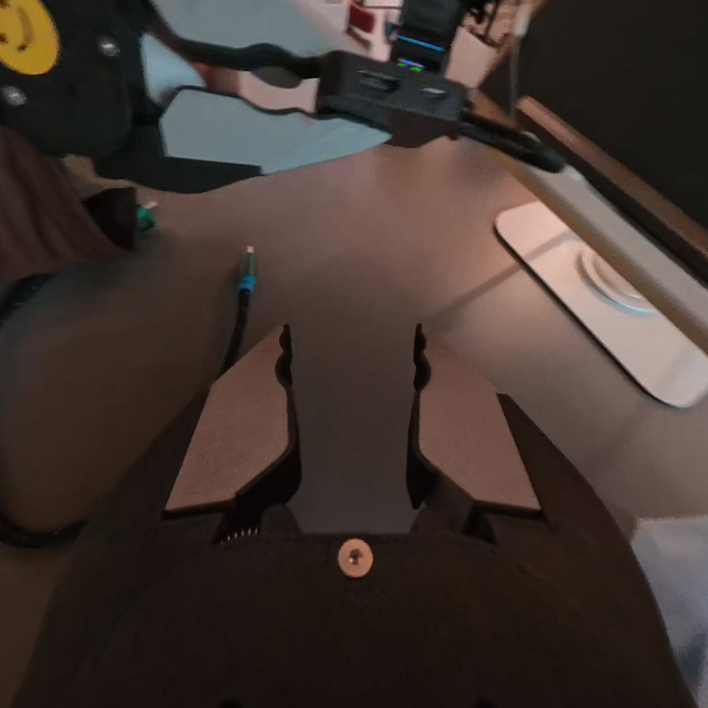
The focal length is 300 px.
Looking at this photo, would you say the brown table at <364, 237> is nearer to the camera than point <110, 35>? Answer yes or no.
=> No
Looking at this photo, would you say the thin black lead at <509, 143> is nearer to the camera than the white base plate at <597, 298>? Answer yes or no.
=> Yes
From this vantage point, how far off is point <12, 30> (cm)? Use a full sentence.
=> Seen from the camera, point <12, 30> lies at a depth of 10.7 centimetres.
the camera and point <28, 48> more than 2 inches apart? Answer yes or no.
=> Yes
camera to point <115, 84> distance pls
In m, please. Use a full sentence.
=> Point <115, 84> lies at roughly 0.117 metres from the camera.
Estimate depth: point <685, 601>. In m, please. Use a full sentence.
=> The distance from the camera to point <685, 601> is 0.142 metres.
